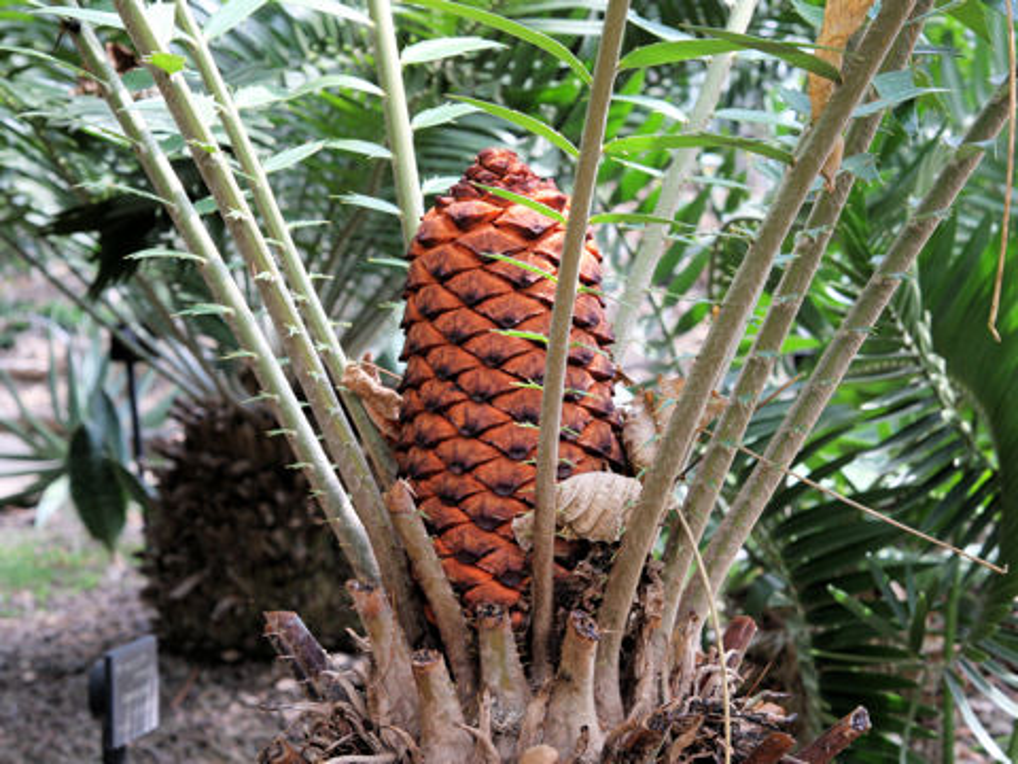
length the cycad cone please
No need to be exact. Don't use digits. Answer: thirty-seven centimetres
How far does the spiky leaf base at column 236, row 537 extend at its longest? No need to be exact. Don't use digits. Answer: forty-nine centimetres
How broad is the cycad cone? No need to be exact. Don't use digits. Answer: seventeen centimetres
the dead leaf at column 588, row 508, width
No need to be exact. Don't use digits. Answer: six centimetres
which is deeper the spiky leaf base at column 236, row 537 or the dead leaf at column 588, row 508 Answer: the spiky leaf base
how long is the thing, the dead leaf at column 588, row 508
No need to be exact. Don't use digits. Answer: ten centimetres
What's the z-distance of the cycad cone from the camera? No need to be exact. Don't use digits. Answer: one hundred twenty-five centimetres
